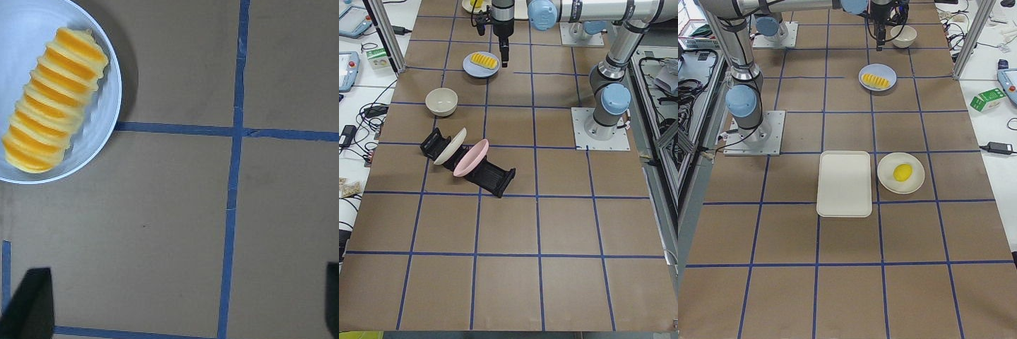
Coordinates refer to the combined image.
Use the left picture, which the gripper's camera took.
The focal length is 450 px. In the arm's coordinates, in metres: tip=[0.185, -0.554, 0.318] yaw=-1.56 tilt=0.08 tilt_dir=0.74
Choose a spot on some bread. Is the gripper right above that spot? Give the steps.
Bread: pixel (55, 102)
Where the gripper would land: (182, 152)
Gap right in the image ~ -0.122 m
Gap up in the image ~ 0.057 m
Image right, in the arm's axes = (cos(yaw), sin(yaw)) = (cos(-1.56), sin(-1.56)) = (0.011, -1.000)
Image up, in the arm's axes = (-sin(yaw), cos(yaw)) = (1.000, 0.011)
Move = gap right * image right + gap up * image up = -0.122 * (0.011, -1.000) + 0.057 * (1.000, 0.011) = (0.056, 0.123) m
Target = tip + move = (0.185, -0.554) + (0.056, 0.123) = (0.241, -0.431) m
Length of the move = sqrt(0.056**2 + 0.123**2) = 0.135 m
Lined up (within 0.02 m)? 0.135 >= 0.02, so no
